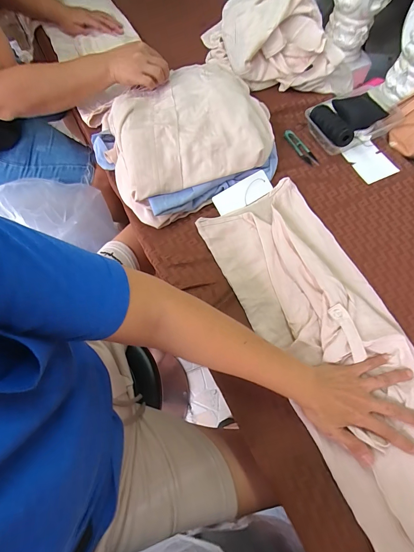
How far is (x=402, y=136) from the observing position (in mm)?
591

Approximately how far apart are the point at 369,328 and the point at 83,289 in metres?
0.41

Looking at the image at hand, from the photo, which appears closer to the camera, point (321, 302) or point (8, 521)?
point (8, 521)

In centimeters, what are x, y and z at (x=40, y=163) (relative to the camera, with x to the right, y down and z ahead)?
(-46.0, -31.1, 79.0)

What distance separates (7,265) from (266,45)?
0.67 m

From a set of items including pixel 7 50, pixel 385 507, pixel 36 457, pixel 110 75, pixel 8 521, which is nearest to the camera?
pixel 8 521

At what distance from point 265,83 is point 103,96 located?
0.36m

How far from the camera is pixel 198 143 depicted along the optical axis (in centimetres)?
50.8

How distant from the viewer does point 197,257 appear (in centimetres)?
51.1

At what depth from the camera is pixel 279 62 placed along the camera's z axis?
61.7 cm

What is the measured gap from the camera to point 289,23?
0.59 metres

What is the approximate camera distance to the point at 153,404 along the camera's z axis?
57.4 cm

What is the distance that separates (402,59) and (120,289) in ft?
2.37

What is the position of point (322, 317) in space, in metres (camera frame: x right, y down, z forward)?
(0.177, 0.064, 0.437)

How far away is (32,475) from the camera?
219 mm

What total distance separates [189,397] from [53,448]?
814 mm

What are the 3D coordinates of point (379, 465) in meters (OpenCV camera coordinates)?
(0.230, 0.254, 0.383)

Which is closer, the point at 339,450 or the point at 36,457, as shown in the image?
the point at 36,457

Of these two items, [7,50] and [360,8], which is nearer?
[360,8]

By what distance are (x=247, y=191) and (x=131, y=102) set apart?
0.28 metres

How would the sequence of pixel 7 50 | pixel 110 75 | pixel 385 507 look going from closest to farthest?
pixel 385 507 < pixel 110 75 < pixel 7 50

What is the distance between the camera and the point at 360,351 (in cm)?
41.9

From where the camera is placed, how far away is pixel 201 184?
0.52 m
